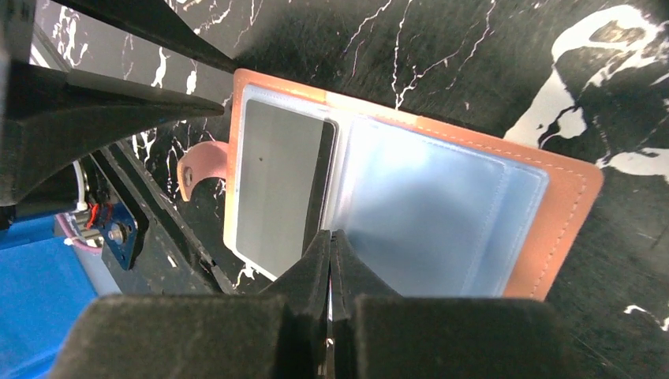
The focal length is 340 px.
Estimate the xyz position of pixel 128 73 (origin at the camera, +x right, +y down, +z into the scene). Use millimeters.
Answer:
(-150, -87, 246)

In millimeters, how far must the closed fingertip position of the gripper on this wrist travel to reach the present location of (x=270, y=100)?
69

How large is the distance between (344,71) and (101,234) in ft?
1.053

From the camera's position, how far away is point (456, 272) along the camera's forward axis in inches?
4.98

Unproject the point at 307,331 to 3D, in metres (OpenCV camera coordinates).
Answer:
(-0.004, 0.018, 0.045)

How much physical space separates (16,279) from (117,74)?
0.867 feet

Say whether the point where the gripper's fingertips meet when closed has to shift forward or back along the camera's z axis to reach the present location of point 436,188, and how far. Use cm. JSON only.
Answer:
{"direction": "back", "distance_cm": 2.4}

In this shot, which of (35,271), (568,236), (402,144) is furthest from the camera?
(35,271)

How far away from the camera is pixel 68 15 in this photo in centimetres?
28.5

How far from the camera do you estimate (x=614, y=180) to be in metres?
0.097

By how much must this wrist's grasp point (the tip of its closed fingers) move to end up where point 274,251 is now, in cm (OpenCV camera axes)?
(-3.0, 1.2, 3.1)

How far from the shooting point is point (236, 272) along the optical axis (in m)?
0.217

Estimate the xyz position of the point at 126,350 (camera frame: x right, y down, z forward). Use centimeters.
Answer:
(-1.9, 1.4, 3.1)

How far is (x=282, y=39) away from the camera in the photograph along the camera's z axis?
157mm

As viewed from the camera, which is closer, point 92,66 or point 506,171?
point 506,171

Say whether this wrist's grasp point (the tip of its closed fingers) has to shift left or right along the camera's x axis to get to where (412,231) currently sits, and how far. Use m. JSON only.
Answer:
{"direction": "right", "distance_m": 0.032}

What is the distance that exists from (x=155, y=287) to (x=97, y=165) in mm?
120

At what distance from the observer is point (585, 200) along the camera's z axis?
99 mm

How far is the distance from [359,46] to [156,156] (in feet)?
0.592

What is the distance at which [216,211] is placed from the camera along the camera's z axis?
0.710 feet

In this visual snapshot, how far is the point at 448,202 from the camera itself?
124 millimetres

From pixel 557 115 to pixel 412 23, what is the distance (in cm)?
5.8

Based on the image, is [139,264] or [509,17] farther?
[139,264]

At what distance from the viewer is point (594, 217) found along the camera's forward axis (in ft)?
0.334

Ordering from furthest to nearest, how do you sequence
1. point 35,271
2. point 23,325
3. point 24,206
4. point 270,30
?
point 35,271 → point 23,325 → point 24,206 → point 270,30

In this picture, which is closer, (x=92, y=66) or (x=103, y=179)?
(x=92, y=66)

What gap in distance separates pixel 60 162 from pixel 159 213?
0.627 ft
